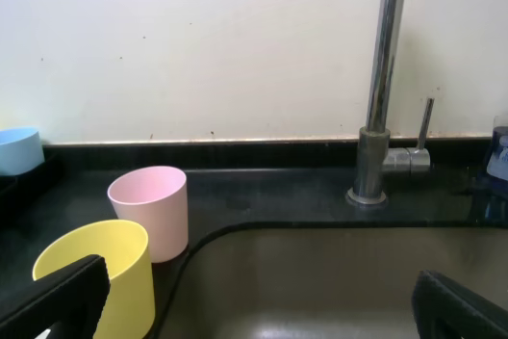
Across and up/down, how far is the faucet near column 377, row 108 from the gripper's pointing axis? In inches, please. Aligning the claw with the faucet near column 377, row 108 in the tool frame takes 5.1in to the right and 1.4in down.
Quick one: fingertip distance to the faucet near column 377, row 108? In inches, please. Straight-line range from the fingertips to the faucet near column 377, row 108: 12.5in.
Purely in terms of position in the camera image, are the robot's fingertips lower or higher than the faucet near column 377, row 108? The robot's fingertips are lower in the camera image.
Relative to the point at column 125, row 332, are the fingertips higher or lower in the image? The fingertips are higher in the image.
